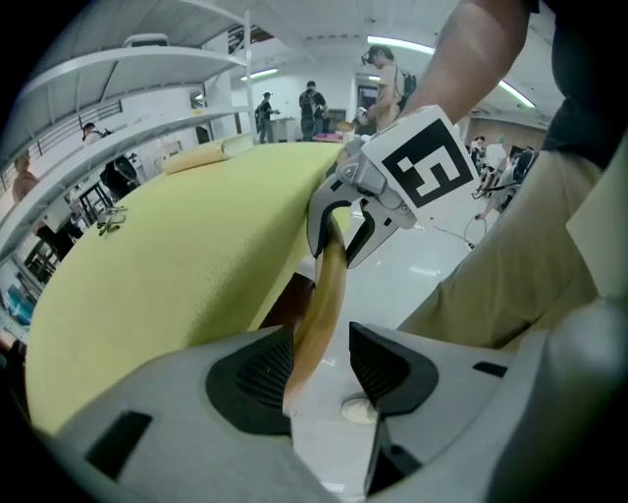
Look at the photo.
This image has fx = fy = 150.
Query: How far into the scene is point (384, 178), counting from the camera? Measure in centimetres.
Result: 11.3 centimetres
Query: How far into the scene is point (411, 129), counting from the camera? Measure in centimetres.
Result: 7.3 centimetres
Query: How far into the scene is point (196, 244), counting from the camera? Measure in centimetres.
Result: 8.9 centimetres
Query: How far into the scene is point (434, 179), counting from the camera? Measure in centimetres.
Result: 8.8 centimetres
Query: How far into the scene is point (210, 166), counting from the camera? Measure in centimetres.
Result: 24.3 centimetres
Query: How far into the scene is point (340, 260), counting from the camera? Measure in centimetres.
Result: 18.2 centimetres
